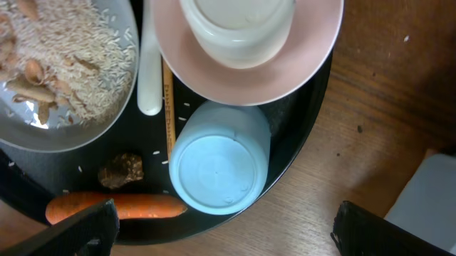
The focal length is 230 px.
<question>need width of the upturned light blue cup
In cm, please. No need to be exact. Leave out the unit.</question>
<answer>6</answer>
